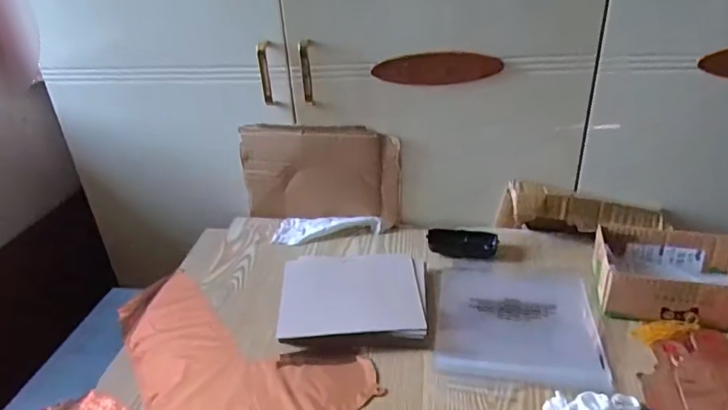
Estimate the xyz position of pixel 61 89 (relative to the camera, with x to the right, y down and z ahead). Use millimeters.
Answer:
(-586, -223, 985)

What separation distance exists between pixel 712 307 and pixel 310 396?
499 millimetres

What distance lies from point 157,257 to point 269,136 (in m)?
0.495

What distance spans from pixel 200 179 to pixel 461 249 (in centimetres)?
67.0

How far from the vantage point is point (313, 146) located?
34.85 inches

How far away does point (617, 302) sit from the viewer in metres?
0.682

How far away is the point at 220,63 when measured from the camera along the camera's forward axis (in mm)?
1210

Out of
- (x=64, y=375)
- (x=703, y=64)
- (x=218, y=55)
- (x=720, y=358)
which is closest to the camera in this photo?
(x=720, y=358)

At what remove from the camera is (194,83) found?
112.8 centimetres

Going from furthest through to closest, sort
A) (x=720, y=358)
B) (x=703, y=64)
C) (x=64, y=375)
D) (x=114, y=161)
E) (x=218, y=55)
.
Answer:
(x=218, y=55)
(x=114, y=161)
(x=703, y=64)
(x=64, y=375)
(x=720, y=358)

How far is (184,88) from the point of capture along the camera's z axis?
112.4cm

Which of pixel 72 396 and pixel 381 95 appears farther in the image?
pixel 381 95

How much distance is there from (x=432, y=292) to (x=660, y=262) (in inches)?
13.08

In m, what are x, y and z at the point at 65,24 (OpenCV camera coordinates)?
(-0.592, -0.357, 1.012)

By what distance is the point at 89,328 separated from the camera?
2.455 feet

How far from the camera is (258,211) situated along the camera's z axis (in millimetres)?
966

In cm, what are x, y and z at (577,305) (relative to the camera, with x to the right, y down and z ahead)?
(29.0, 13.8, 70.8)

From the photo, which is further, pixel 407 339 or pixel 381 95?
pixel 381 95

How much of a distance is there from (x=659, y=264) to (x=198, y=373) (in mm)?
658

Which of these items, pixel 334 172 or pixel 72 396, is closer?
pixel 72 396

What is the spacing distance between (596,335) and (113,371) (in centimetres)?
61.9

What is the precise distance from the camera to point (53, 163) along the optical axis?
1.265m

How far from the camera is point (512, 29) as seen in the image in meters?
1.106
